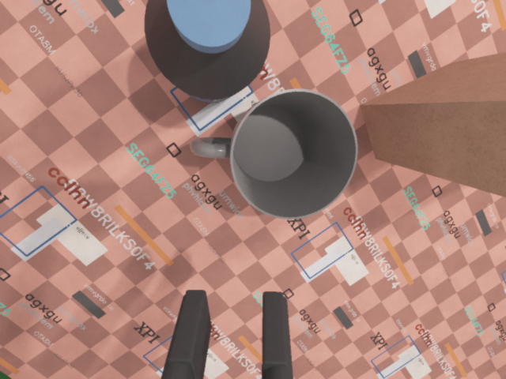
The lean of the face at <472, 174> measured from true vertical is 0°.
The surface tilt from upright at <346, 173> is 3°.
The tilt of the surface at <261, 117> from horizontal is 0°.
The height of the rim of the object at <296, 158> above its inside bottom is 3.1 in.
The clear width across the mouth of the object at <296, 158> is 3.3 in.
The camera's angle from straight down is 18°.
